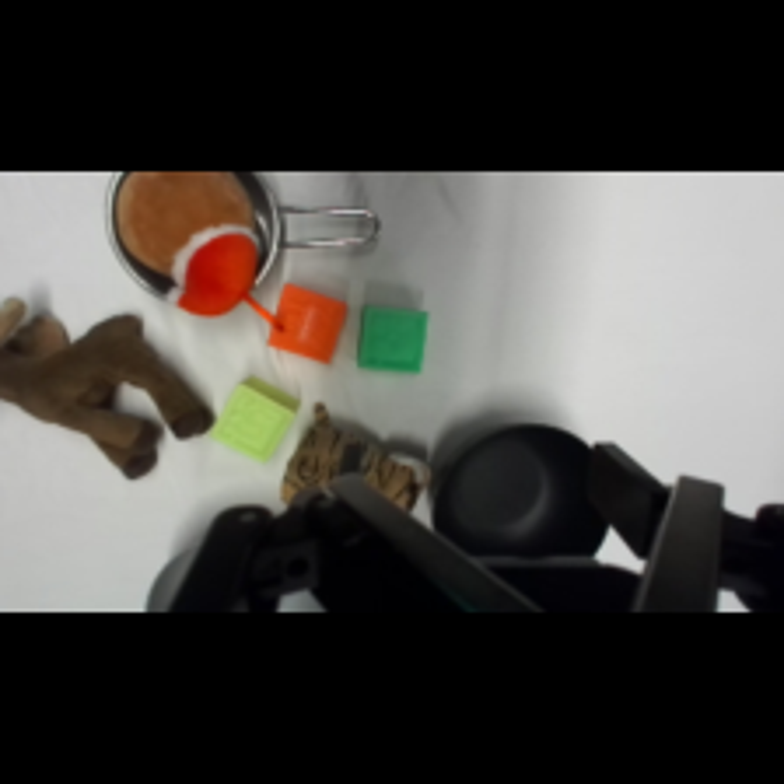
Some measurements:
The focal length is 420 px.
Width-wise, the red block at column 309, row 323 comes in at 5.2 cm.
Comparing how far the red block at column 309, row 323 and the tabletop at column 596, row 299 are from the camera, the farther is the tabletop.
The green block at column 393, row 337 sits 38.2 cm from the camera.
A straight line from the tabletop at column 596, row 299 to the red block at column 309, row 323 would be 28.9 cm long.
